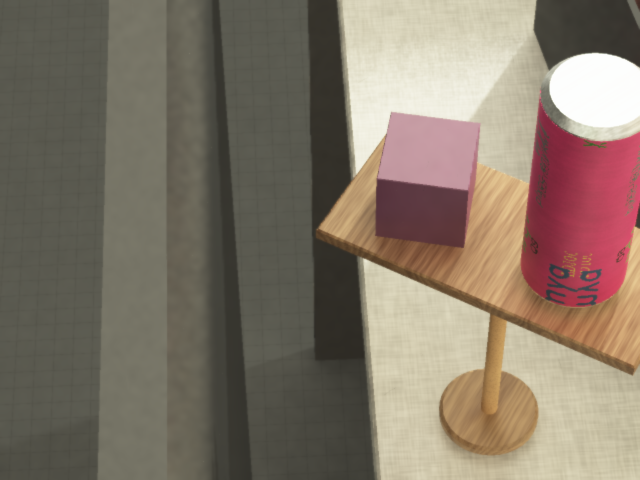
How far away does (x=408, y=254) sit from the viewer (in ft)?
3.257

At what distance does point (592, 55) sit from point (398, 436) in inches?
12.12

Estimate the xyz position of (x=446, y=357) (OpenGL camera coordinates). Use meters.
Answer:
(0.075, -0.069, -1.150)

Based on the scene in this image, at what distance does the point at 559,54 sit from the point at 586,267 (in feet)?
1.139

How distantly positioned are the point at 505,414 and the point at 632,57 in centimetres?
21.5

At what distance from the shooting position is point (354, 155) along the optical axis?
1.249 meters

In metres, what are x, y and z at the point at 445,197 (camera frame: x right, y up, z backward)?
(0.062, 0.021, -0.966)

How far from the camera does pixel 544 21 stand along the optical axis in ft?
4.211

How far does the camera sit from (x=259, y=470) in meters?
2.181

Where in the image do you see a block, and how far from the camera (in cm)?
[426, 179], 96.4 cm

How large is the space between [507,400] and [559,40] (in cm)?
26.1

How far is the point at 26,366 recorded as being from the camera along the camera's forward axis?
7.455 feet

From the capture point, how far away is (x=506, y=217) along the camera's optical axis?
1007mm

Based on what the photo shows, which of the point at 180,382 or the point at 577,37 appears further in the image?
the point at 577,37

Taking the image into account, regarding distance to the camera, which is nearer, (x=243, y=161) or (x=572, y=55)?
(x=572, y=55)

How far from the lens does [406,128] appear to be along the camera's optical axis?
3.230 feet

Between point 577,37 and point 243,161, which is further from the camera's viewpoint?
point 243,161

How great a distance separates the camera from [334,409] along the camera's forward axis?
2.231 metres
